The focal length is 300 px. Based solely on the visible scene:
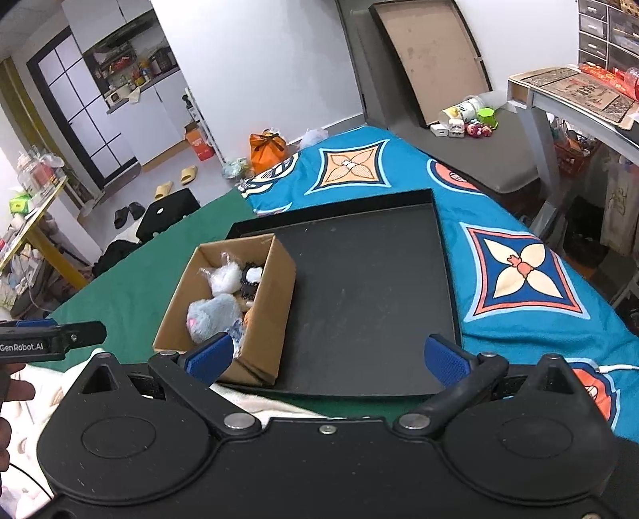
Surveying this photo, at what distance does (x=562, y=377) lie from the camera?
66 mm

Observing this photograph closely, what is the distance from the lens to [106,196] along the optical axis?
239.2 centimetres

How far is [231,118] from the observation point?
1.391 metres

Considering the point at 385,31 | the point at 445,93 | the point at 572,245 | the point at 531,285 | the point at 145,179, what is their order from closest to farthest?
1. the point at 531,285
2. the point at 572,245
3. the point at 385,31
4. the point at 445,93
5. the point at 145,179

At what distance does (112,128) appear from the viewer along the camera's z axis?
2206mm

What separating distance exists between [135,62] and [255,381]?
305.0 cm

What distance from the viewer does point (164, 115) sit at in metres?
2.074

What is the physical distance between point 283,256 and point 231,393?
201 millimetres

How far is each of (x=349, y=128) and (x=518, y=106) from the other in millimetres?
1508

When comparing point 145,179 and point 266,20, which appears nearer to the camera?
point 266,20

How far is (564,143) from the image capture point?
436mm

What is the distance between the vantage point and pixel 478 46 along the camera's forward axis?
683 millimetres

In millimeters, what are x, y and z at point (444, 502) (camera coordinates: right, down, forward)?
(19, 38, 34)

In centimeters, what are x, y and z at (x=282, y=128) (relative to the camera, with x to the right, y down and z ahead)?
(-24.9, -75.4, 153.4)

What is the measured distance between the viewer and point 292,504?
3.5cm

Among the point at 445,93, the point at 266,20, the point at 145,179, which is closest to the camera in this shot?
the point at 445,93

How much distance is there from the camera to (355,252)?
0.476 metres

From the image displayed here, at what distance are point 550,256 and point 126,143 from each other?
339.2 cm

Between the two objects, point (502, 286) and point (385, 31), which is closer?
point (502, 286)

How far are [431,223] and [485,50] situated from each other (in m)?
0.727

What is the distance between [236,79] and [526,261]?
150.1 centimetres

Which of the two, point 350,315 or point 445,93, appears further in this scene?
point 445,93

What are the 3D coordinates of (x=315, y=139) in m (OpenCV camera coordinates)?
(-0.061, -0.634, 1.435)
